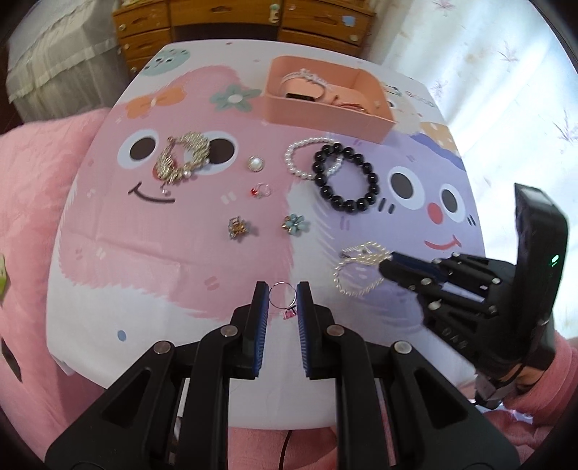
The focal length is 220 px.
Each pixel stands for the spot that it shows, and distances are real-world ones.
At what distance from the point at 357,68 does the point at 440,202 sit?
25.7 centimetres

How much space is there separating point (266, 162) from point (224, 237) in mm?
103

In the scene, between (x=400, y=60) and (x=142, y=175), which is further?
(x=400, y=60)

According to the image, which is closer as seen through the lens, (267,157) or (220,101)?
(267,157)

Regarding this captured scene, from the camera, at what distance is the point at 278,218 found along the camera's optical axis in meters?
0.237

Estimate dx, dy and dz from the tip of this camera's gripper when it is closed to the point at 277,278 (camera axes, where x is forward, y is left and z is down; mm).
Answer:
(86, 5, 17)

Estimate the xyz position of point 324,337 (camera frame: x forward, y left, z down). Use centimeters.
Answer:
(7.7, -1.6, 4.3)

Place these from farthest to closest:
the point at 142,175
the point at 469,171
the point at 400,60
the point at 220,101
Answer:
the point at 400,60
the point at 469,171
the point at 220,101
the point at 142,175

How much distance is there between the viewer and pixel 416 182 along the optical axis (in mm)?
282

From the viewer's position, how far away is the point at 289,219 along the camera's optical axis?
9.20 inches

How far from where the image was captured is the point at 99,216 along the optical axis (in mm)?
210

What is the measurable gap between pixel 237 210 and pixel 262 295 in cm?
14.4

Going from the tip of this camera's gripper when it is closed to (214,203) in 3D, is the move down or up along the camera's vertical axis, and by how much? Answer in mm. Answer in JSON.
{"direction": "up", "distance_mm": 60}

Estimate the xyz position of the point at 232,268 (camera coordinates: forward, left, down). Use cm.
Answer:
(21.4, 5.1, 4.2)

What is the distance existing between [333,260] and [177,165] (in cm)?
21.6

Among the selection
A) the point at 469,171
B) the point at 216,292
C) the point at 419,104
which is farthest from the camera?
the point at 419,104

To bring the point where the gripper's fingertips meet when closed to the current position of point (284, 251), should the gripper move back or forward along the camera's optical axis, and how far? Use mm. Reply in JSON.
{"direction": "forward", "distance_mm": 96}

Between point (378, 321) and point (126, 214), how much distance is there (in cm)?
31.4

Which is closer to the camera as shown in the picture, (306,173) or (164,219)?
(164,219)

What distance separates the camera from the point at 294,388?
0.181 m

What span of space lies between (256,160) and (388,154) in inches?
7.61

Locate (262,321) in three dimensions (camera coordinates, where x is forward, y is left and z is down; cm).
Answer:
(8.9, 0.9, 4.1)

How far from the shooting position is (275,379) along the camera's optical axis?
18.3 cm

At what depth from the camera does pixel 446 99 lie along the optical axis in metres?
0.344

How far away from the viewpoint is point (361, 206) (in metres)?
0.242

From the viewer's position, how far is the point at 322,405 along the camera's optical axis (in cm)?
17.7

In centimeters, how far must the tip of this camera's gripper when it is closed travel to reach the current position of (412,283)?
10.7
